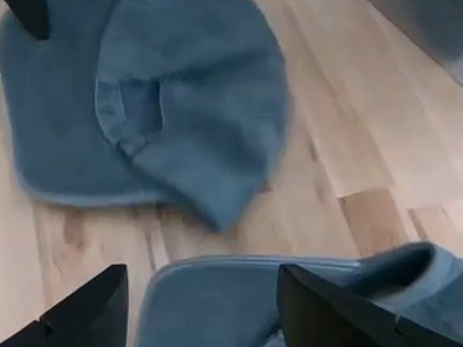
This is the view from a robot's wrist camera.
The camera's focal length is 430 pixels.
A gripper heading camera-left to come level with the brim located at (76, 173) halts here. Which error is this, overshot or stopped short?
stopped short

Sweeping the gripper from the image's left edge toward its right edge, which object does it meet first, the brim or the hat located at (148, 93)?
the brim

If this photo were rotated 180 degrees, would the hat end up right of centre?
yes

Sweeping a ruler's edge bottom-to-top across the picture, which object does it meet first, the hat or the brim?
the brim

